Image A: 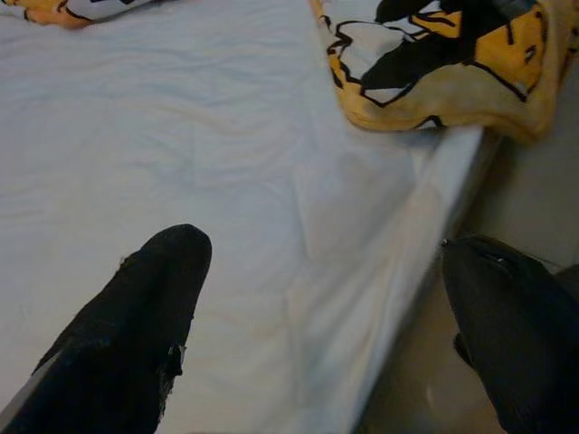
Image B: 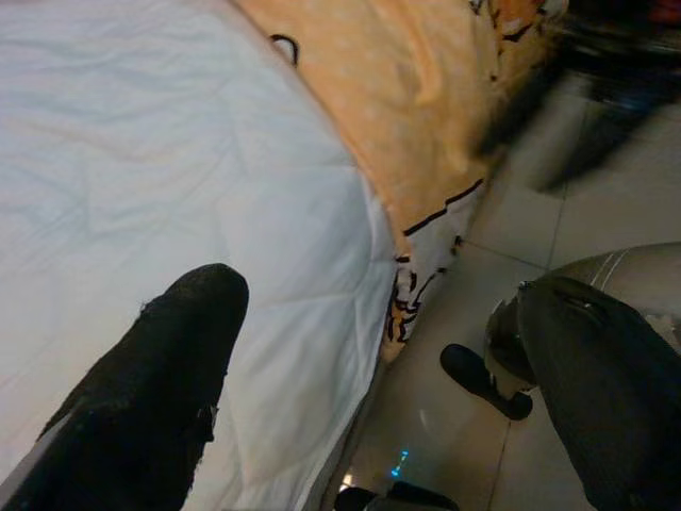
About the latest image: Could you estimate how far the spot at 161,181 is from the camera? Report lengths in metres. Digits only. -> 0.34
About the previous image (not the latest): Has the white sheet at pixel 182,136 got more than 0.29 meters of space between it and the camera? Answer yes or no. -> yes
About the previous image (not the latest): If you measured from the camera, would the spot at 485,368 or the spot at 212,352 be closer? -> spot at 485,368
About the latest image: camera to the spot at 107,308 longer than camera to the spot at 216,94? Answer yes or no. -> no
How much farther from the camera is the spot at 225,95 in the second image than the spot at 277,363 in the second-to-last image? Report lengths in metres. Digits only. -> 0.10
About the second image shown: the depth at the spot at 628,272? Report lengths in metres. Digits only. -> 0.33
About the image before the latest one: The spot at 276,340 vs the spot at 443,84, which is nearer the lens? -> spot at 276,340
